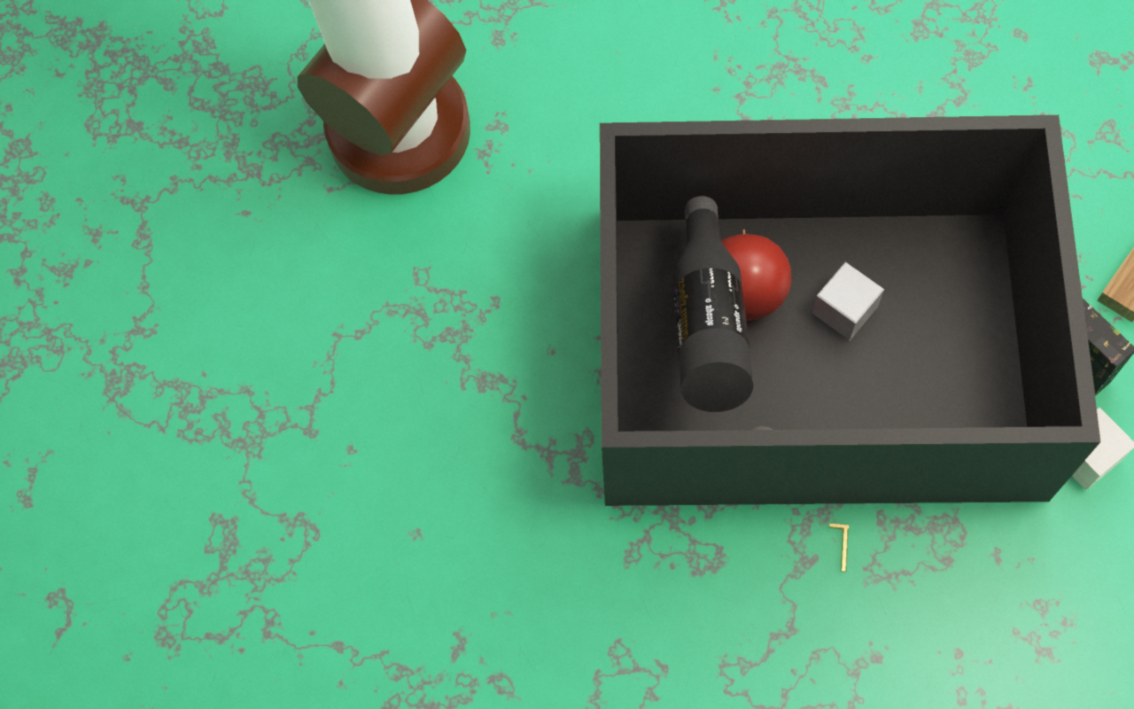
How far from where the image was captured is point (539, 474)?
4.777 ft

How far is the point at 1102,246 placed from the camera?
151.8 cm

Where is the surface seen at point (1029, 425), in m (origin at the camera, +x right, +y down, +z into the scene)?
(0.421, 0.065, 1.441)

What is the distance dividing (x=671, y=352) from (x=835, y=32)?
39.1 centimetres

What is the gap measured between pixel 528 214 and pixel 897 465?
0.450 meters

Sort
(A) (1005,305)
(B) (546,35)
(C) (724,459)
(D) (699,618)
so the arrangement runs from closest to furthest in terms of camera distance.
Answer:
(C) (724,459) → (D) (699,618) → (A) (1005,305) → (B) (546,35)

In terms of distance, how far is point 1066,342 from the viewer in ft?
4.327

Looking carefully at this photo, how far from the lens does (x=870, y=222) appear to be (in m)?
1.534

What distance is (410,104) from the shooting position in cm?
144.9

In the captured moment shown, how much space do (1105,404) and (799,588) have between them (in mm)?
335

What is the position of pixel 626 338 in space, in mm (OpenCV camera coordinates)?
(57, -15, 1499)

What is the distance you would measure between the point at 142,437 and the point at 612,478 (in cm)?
45.4

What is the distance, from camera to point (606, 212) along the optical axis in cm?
136.3

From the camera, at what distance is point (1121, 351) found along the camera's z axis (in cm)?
138.9

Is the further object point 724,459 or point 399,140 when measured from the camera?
point 399,140

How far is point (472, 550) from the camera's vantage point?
1.432 meters

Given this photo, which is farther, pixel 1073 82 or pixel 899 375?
pixel 1073 82

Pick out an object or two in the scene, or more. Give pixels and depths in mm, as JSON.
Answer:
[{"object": "bottle", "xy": [710, 316], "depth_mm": 1331}, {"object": "hex key", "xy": [843, 543], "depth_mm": 1417}]
